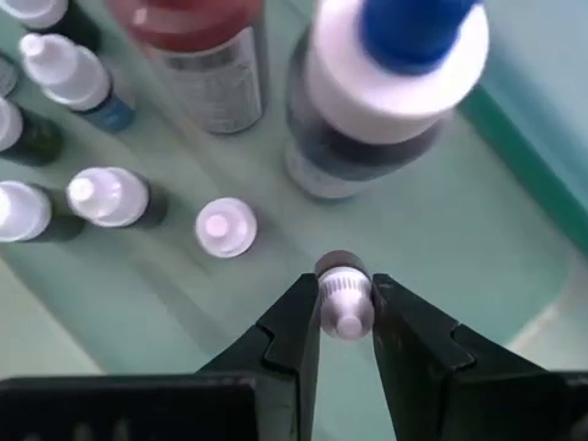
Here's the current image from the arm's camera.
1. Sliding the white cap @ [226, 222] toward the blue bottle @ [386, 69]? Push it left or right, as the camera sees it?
right
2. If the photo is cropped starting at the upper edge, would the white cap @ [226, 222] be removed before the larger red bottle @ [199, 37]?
no
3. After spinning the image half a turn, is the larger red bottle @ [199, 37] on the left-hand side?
no
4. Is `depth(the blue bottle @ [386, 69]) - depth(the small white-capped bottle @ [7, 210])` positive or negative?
negative
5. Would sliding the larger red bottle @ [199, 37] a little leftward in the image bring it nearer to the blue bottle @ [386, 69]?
no
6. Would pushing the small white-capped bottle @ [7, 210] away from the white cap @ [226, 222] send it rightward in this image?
no
